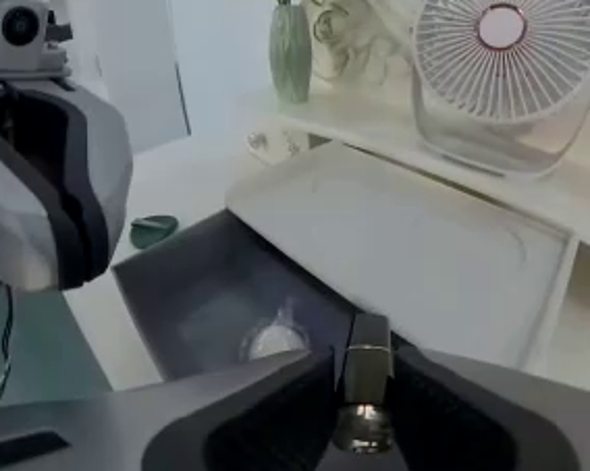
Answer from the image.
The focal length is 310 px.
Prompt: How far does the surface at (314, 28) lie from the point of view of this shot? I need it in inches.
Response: 15.4

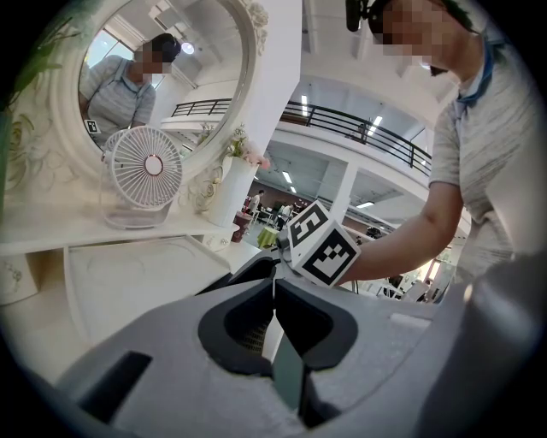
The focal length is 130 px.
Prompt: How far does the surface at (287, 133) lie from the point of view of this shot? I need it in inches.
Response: 103.4

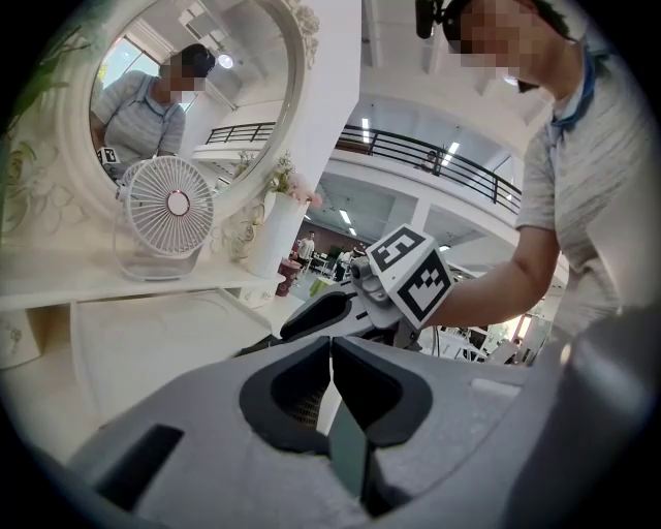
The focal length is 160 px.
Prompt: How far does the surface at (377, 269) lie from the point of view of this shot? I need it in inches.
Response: 6.0

